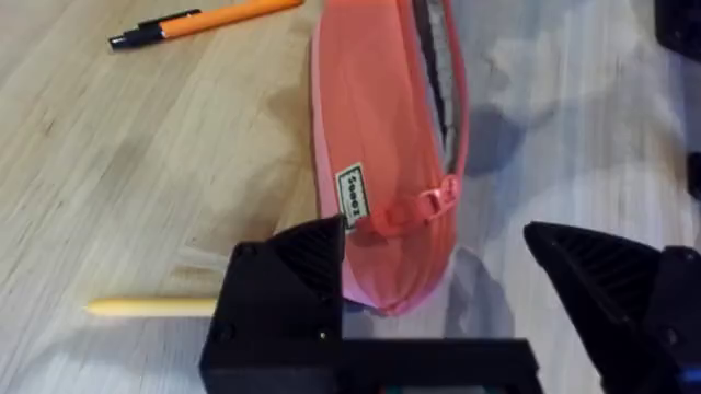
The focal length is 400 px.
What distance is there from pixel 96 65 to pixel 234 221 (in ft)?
0.455

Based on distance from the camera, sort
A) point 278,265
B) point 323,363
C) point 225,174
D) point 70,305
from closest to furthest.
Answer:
point 323,363, point 278,265, point 70,305, point 225,174

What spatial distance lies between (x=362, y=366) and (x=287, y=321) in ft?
0.088

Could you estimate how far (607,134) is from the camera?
34.4 centimetres

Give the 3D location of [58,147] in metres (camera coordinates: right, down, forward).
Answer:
(-0.170, -0.032, 0.236)

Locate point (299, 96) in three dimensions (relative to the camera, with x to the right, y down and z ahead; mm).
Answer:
(-34, -75, 286)

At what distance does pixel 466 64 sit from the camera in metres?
0.335

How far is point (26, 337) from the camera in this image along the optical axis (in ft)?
0.655

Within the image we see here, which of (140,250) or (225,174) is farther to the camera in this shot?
(225,174)

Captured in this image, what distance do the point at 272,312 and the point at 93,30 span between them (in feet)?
0.855

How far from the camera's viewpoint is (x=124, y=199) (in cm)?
23.4

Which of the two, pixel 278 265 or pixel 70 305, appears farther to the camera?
pixel 70 305

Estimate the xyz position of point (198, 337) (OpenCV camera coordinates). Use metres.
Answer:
(-0.081, 0.074, 0.217)

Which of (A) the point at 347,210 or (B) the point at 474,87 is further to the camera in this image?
(B) the point at 474,87

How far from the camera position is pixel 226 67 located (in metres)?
0.281

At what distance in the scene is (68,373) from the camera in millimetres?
198

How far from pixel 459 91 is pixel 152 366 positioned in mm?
212

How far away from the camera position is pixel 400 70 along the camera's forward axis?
19.5cm

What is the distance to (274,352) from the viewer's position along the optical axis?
3.85 inches

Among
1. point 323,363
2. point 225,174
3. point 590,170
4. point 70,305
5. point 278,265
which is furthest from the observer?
point 590,170

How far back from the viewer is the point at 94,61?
0.260 meters

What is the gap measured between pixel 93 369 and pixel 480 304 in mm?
224

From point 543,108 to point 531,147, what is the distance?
43 millimetres
